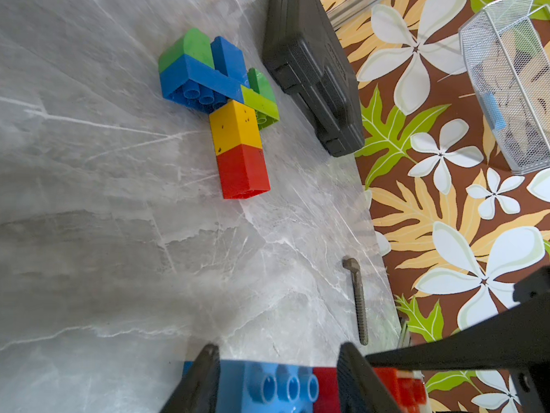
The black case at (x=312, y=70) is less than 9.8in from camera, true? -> No.
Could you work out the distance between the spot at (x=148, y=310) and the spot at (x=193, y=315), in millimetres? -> 34
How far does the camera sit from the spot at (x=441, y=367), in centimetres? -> 11.1
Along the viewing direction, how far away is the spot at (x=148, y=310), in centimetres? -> 17.2
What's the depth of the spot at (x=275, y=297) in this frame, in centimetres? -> 28.0
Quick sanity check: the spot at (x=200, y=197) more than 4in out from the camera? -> Yes.
